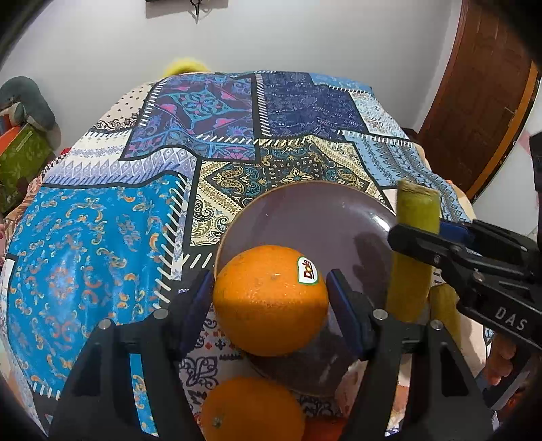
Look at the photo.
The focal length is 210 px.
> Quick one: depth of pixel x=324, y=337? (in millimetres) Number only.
136
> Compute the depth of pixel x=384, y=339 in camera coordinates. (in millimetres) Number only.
58
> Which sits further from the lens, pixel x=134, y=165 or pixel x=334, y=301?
pixel x=134, y=165
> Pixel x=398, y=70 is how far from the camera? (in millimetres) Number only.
1098
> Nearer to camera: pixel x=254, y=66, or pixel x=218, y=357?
pixel x=218, y=357
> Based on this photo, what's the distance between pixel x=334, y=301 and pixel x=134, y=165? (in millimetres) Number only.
261
